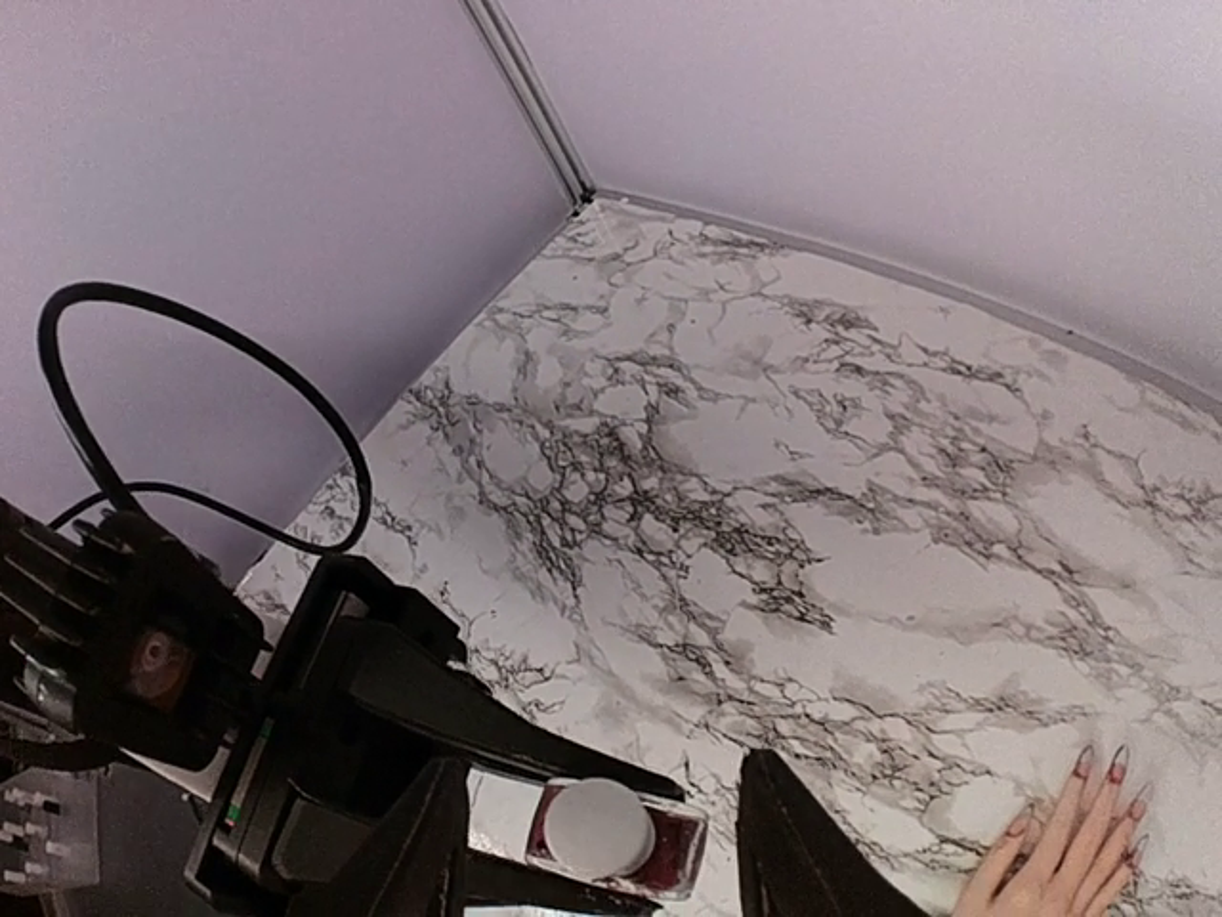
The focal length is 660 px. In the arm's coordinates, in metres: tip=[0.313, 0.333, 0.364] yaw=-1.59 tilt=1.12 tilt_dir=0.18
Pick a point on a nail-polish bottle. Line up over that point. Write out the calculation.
Nail-polish bottle: at (604, 835)
Spot straight below the gripper: (601, 787)
Offset right in the image ≈ 0.001 m
Offset up in the image ≈ -0.008 m
Image right, in the arm's axes = (cos(yaw), sin(yaw)) = (cos(-1.59), sin(-1.59)) = (-0.019, -1.000)
Image up, in the arm's axes = (-sin(yaw), cos(yaw)) = (1.000, -0.019)
Move = offset right × image right + offset up × image up = 0.001 × (-0.019, -1.000) + (-0.008) × (1.000, -0.019) = (-0.008, -0.001) m
New position = tip + move = (0.313, 0.333) + (-0.008, -0.001) = (0.305, 0.332) m
Length of the move = √((-0.008)² + (-0.001)²) = 0.008 m
Lined up before the move (within 0.02 m)? 0.008 < 0.02, so yes
